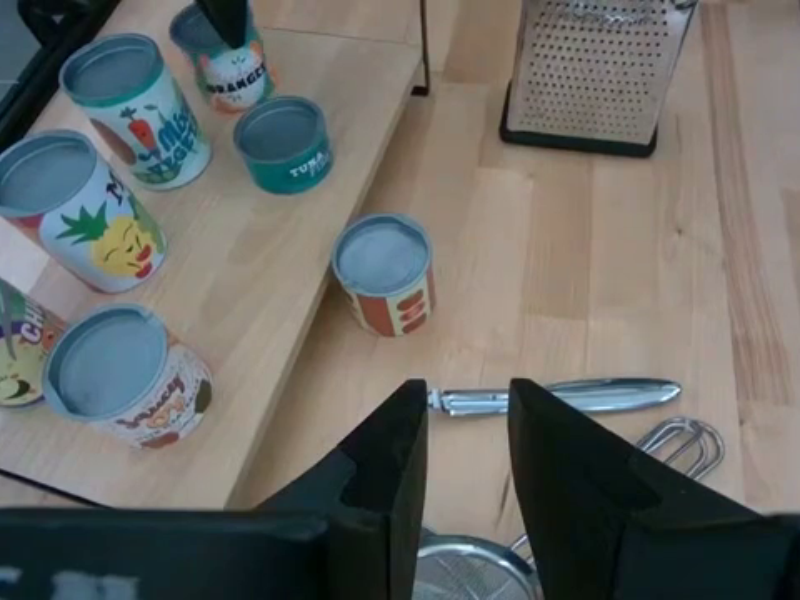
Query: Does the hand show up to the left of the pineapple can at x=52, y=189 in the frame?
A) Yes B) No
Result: B)
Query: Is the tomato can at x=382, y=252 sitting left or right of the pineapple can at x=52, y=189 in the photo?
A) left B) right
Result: B)
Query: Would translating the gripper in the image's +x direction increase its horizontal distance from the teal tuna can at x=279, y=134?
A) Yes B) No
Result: A)
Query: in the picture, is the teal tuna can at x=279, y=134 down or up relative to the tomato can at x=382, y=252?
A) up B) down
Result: A)
